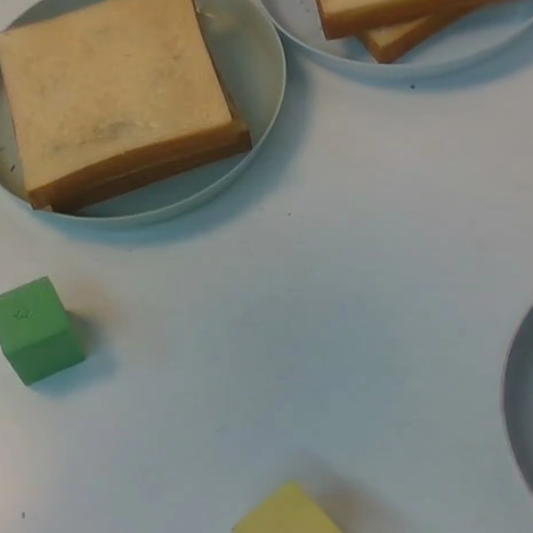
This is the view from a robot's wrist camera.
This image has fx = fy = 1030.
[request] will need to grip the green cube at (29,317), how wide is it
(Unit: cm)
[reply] 3.6
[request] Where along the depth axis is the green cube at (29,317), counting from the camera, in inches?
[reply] 20.1
